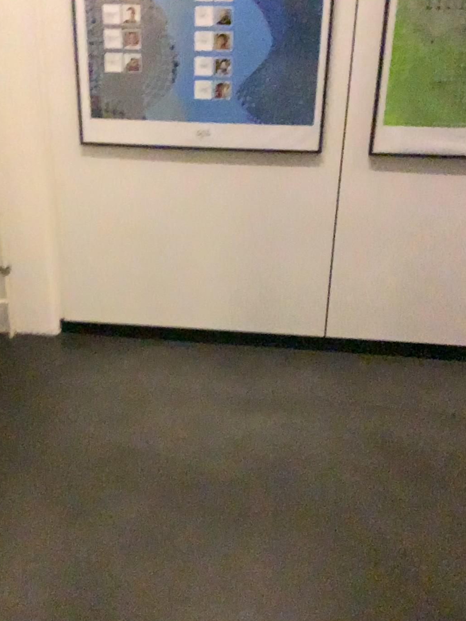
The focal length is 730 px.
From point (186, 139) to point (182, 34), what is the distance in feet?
1.25

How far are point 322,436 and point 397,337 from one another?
0.74m

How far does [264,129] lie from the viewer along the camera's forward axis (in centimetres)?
270

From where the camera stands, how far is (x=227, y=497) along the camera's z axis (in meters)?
2.16

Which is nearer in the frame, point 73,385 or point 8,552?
point 8,552

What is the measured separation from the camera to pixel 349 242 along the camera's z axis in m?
2.87

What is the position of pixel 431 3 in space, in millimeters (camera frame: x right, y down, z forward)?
(673, -1041, 2466)

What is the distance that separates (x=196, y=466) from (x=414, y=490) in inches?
26.3

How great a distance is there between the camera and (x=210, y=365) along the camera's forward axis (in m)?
2.90

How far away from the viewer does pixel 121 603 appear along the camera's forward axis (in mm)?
1783

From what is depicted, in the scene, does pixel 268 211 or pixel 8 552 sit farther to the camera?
pixel 268 211

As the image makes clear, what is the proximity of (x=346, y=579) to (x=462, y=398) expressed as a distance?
1088 millimetres

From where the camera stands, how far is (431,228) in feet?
9.26

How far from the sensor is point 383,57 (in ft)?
8.43

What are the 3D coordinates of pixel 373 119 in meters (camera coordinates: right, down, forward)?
(0.52, -0.70, 2.68)

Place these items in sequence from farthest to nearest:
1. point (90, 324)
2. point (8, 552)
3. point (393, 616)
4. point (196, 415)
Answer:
point (90, 324) > point (196, 415) > point (8, 552) > point (393, 616)

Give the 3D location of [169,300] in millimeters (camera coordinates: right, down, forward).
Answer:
(-269, -44, 3047)

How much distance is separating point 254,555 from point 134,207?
1.50m

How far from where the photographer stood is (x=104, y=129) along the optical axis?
9.03 feet

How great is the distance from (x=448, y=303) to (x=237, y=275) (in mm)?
854

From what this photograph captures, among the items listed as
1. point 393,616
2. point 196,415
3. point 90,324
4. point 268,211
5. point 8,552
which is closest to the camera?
point 393,616

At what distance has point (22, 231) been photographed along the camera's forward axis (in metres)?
2.96
